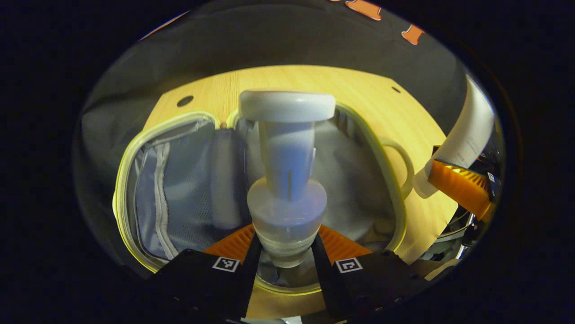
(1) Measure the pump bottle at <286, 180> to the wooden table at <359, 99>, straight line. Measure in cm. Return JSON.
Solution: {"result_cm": 41.8}
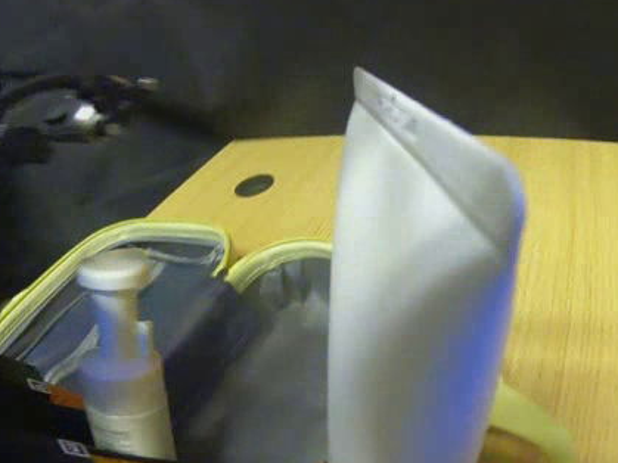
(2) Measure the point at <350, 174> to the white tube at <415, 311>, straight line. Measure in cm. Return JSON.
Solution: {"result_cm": 3.3}
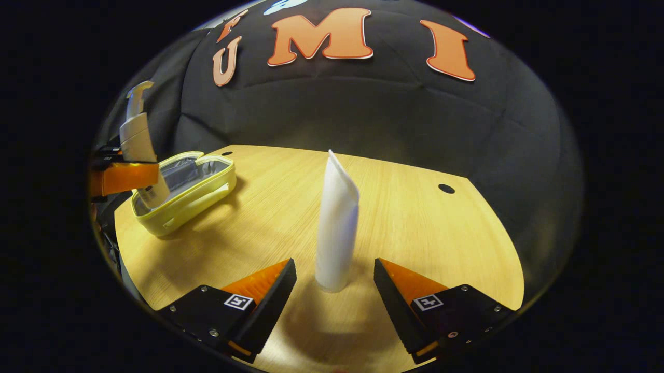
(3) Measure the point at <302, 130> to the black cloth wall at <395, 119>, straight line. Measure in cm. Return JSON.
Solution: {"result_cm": 30.8}
